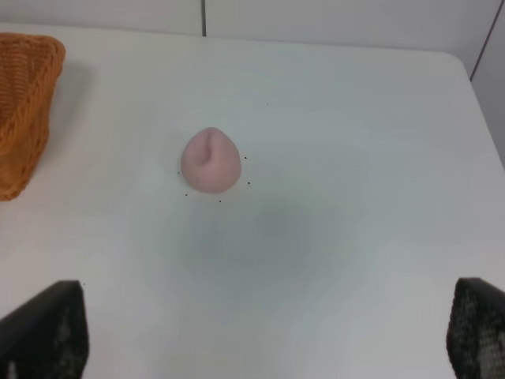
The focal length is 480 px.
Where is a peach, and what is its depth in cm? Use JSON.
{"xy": [211, 160], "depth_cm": 48.0}
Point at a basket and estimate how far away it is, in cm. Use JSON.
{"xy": [24, 110], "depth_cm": 44.3}
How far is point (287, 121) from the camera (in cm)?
57.2
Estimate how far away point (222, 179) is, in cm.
49.0
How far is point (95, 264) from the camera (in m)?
0.437
